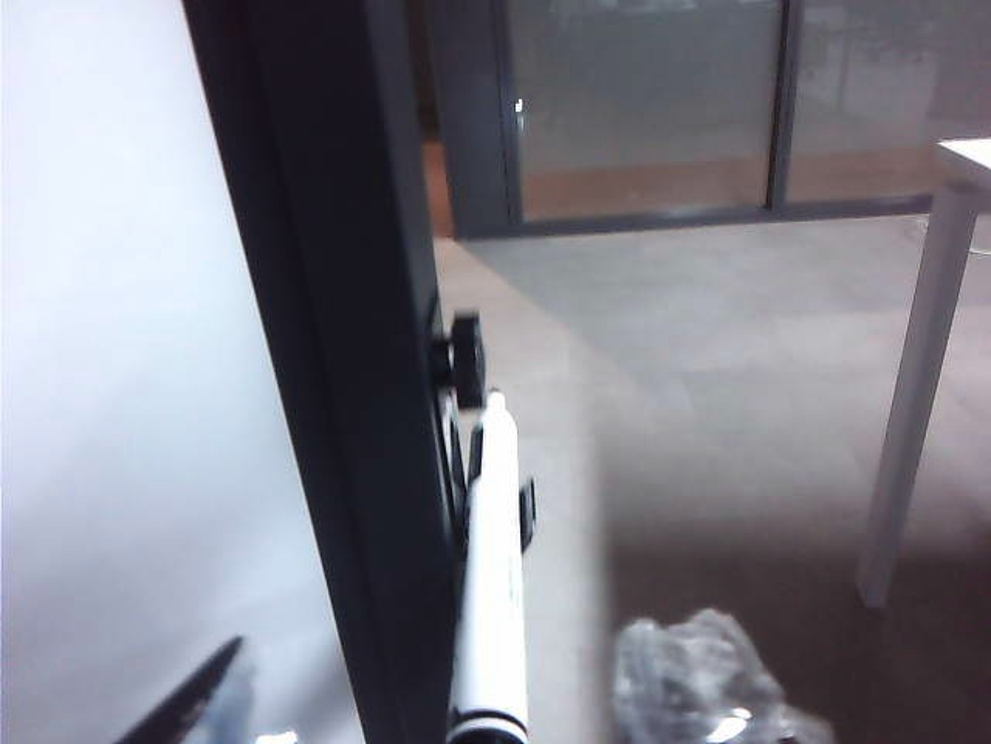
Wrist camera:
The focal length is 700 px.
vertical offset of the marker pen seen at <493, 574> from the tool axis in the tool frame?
3.5 cm down
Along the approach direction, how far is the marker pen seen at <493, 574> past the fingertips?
4.4 cm
